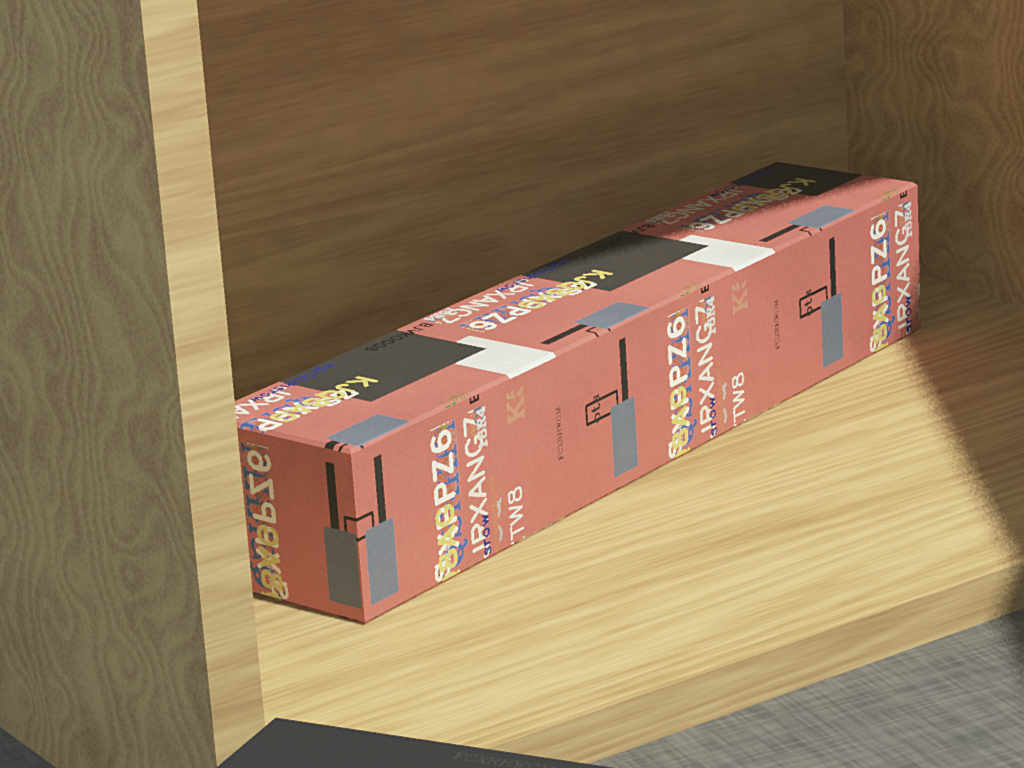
What's the straight distance from point (828, 547) over to the box at pixel (567, 384)? Answer in millimeters. A rough figure will do.
=> 66 millimetres
Guess how far the box at pixel (567, 384) is from the lens. Answer in millimeters. A rough figure will do.
=> 743 millimetres
Is point (264, 542) at less than 400 millimetres from the camera?
=> No
What's the depth to point (537, 596)? Answer in millimeters. A rough figure will do.
=> 712 millimetres
Guess how far point (488, 85) is from the lens. Answer in millimeters. A rough figure will do.
=> 838 millimetres
Range to point (704, 575)? Answer in millimeters. A rough figure will do.
=> 717 millimetres
camera to point (147, 130) distance pls
Answer in millimeters. A rough figure will do.
=> 576 millimetres
So how far away from us is point (828, 547) in this picture? Answer in millimeters. A rough figure will do.
=> 727 millimetres
